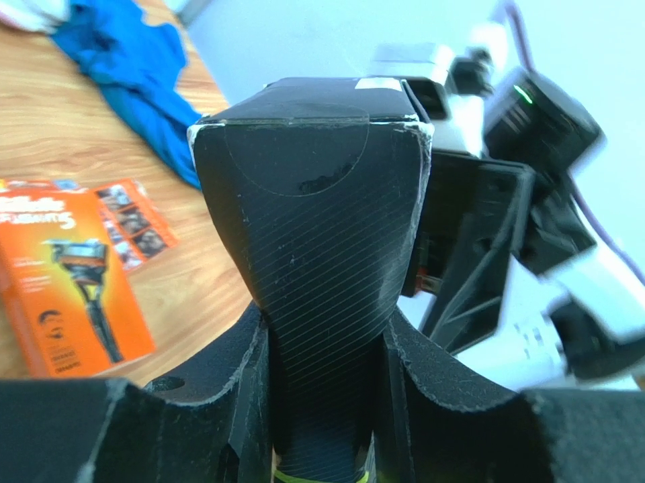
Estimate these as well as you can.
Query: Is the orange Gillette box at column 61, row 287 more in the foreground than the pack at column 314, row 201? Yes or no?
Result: no
